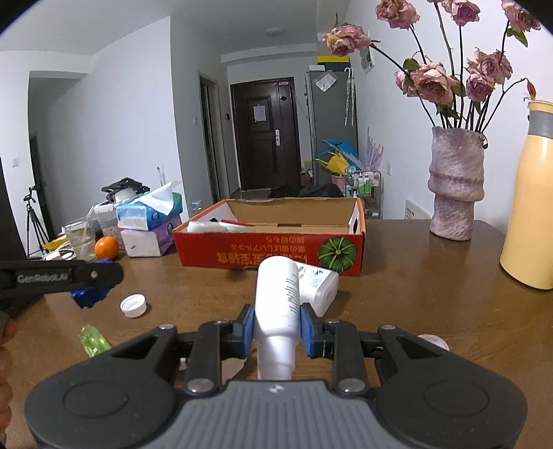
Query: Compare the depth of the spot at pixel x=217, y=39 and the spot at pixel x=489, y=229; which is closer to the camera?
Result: Pretty sure it's the spot at pixel x=489, y=229.
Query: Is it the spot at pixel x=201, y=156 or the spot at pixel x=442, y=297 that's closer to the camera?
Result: The spot at pixel x=442, y=297, by the look of it.
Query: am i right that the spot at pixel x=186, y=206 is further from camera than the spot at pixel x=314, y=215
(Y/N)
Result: Y
